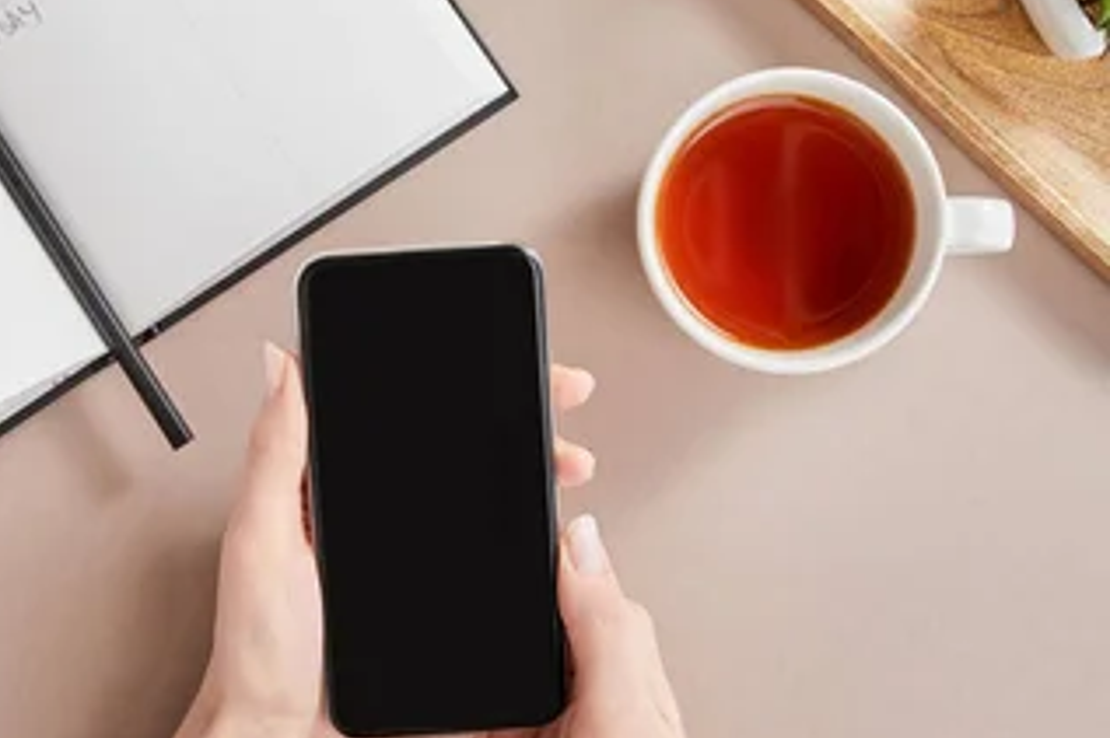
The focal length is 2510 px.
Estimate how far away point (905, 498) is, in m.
0.776
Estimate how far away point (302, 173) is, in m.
0.780
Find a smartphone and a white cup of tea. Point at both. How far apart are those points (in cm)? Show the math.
Smartphone: at (432, 487), depth ≈ 73.3 cm
White cup of tea: at (803, 222), depth ≈ 77.1 cm
Gap in the image plane ≈ 13.8 cm
Depth gap = 77.1 - 73.3 = 3.8 cm
Distance = √(gap in the image plane² + depth gap²) = √(13.8² + 3.8²) = 14.3 cm
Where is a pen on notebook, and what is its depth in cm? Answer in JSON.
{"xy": [36, 215], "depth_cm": 77.5}
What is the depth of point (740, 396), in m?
0.778
